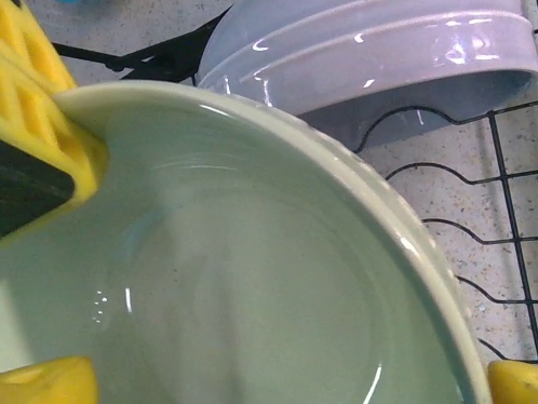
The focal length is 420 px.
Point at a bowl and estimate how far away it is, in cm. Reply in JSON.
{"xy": [434, 39], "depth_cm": 12.7}
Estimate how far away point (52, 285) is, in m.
0.144
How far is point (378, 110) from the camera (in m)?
0.267
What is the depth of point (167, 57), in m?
0.314
